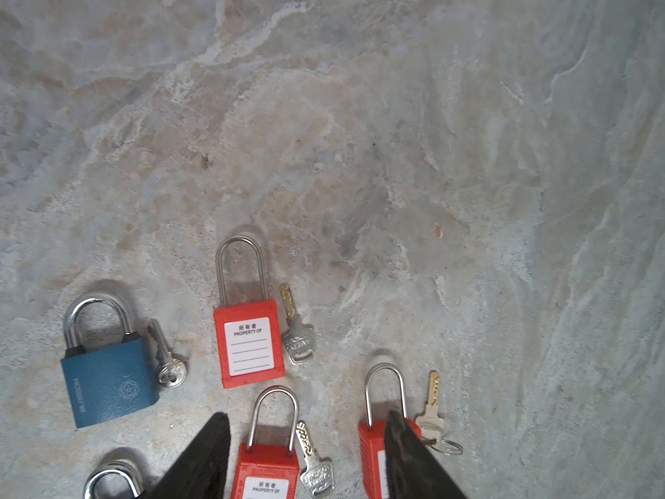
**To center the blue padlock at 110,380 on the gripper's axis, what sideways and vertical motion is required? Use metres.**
The in-plane displacement from the gripper axis to the blue padlock at 110,380 amounts to 0.11 metres to the left and 0.04 metres down.

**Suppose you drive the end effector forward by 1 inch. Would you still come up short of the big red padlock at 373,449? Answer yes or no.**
yes

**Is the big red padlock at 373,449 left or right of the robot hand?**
Easy: right.

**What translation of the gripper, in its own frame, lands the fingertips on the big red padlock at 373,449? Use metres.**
Move the gripper 0.05 metres to the right, 0.10 metres down and 0.05 metres forward.

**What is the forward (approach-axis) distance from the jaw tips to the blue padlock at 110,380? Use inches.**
Around 2 inches forward.

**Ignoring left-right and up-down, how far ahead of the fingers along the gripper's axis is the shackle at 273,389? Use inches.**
Something like 3 inches.

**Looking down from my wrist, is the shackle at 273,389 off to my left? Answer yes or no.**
yes

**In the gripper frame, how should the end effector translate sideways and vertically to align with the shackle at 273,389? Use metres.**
The alignment correction needed for the shackle at 273,389 in the gripper's frame is 0.02 metres to the left and 0.06 metres down.

